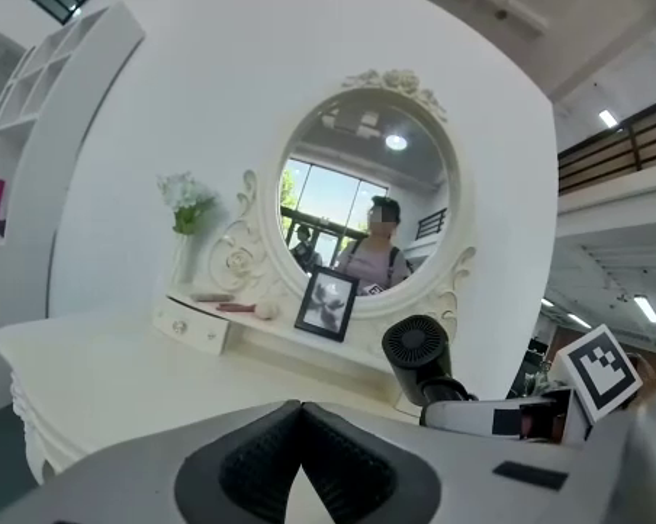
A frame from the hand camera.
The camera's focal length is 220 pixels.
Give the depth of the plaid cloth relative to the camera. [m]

Not in view

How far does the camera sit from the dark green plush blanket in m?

Can't see any dark green plush blanket

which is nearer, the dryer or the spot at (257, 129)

The dryer

